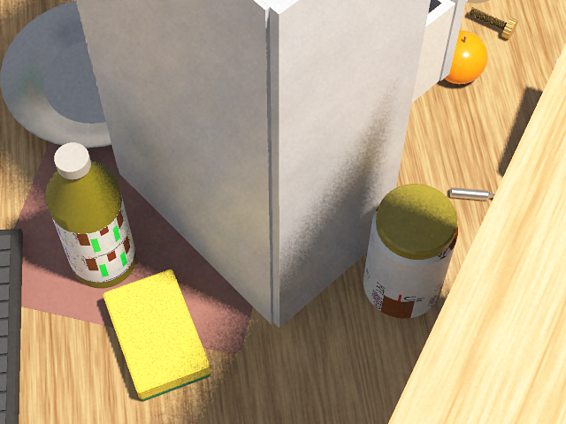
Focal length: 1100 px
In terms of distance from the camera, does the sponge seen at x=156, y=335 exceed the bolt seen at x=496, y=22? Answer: no
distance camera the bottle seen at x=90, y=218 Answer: 98.9 centimetres
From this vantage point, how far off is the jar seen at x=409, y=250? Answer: 97.3 centimetres
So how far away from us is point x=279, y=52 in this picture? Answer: 69.9 centimetres
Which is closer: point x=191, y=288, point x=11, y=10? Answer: point x=191, y=288
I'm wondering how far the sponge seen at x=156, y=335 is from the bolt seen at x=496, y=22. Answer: 53.8 centimetres
